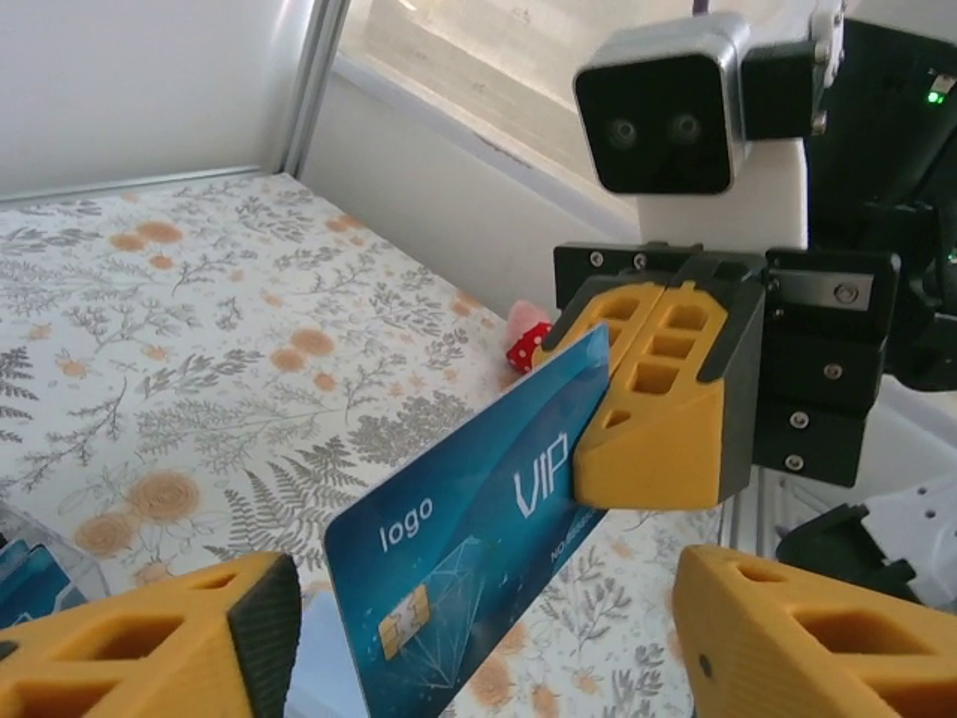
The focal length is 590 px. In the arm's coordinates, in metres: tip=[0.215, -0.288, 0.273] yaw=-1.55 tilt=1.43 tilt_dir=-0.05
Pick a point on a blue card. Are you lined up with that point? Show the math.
Blue card: at (464, 539)
Where the gripper would land, going straight down: (447, 632)
Error right in the image ≈ -0.002 m
Error up in the image ≈ 0.012 m
Image right, in the arm's axes = (cos(yaw), sin(yaw)) = (cos(-1.55), sin(-1.55)) = (0.021, -1.000)
Image up, in the arm's axes = (-sin(yaw), cos(yaw)) = (1.000, 0.021)
Move = error right × image right + error up × image up = -0.002 × (0.021, -1.000) + 0.012 × (1.000, 0.021) = (0.012, 0.002) m
Goal = tip + move = (0.215, -0.288) + (0.012, 0.002) = (0.227, -0.286) m
Length of the move = √(0.012² + 0.002²) = 0.012 m
Lined up (within 0.02 m)? 0.012 < 0.02, so yes
